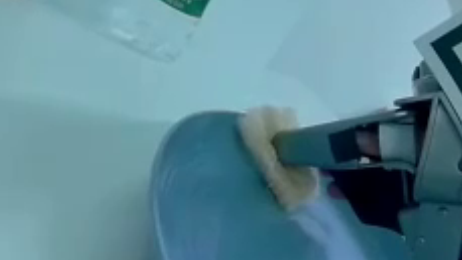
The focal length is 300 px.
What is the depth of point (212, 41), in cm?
46.2
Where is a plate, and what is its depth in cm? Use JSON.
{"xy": [237, 224], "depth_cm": 18.9}
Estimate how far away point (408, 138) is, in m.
0.155
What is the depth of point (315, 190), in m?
0.235
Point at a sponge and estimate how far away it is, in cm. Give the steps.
Pixel: (269, 158)
Endpoints: (261, 107), (299, 209)
Span in the image = √((299 − 261)² + (209 − 107)²) = 109 px
Real span ≈ 8.5 cm
Depth = focal length × real span / span in the image = 300 × 8.5 / 109 = 23.4 cm
